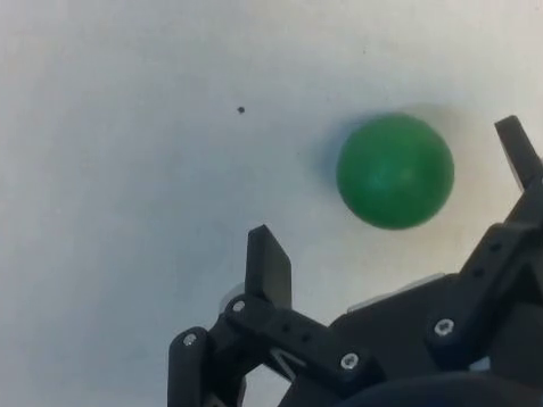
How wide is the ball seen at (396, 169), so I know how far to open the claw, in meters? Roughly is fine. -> Roughly 0.04 m
